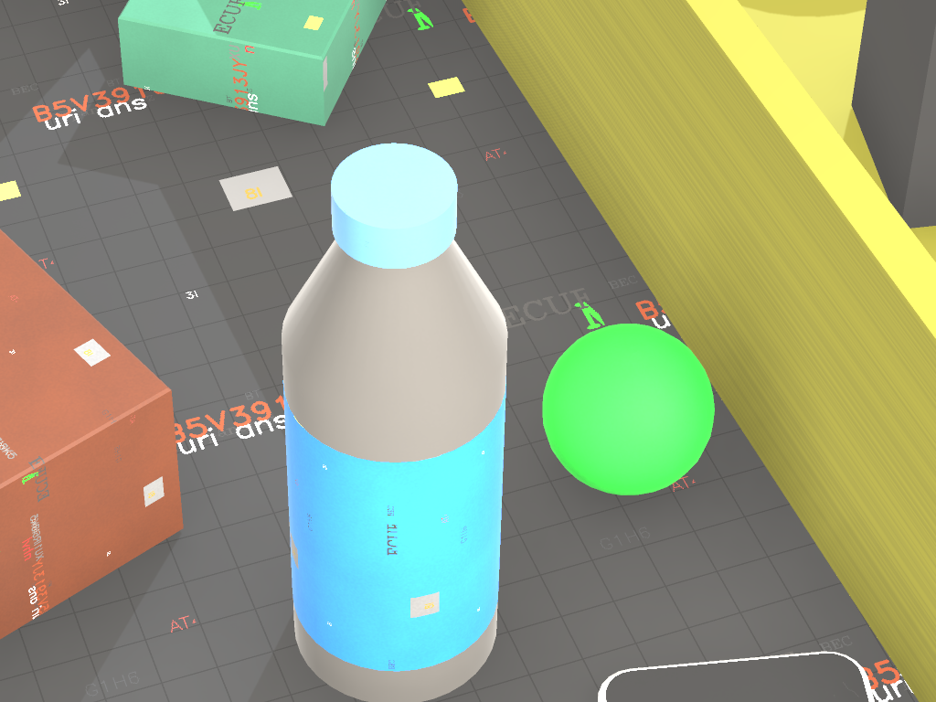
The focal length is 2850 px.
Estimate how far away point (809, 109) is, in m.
0.766
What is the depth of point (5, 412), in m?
0.767
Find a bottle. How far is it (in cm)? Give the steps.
Position in the image: (395, 438)
Edge pixels: (285, 422), (504, 422)
Apparent size = 504 − 285 = 219 px
True size ≈ 5.5 cm
Depth = focal length × true size ÷ apparent size = 2850 × 5.5 ÷ 219 = 71.6 cm
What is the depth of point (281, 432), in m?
0.844
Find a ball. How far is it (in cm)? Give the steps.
Position in the image: (628, 409)
Edge pixels: (542, 409), (714, 409)
Apparent size = 714 − 542 = 172 px
True size ≈ 4.9 cm
Depth = focal length × true size ÷ apparent size = 2850 × 4.9 ÷ 172 = 81.2 cm
